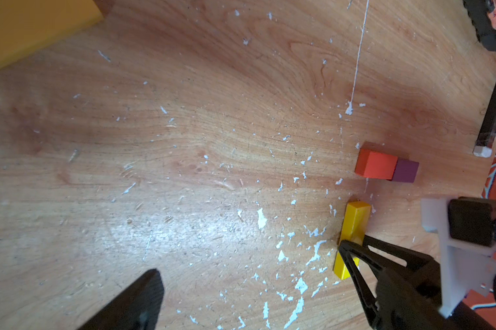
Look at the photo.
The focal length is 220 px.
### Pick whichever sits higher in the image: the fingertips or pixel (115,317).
the fingertips

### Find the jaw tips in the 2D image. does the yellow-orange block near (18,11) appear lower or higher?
higher

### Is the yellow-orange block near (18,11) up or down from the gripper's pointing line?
up

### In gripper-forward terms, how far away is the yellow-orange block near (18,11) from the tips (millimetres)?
about 47mm

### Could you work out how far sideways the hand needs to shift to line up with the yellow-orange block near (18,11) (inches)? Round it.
left 4in

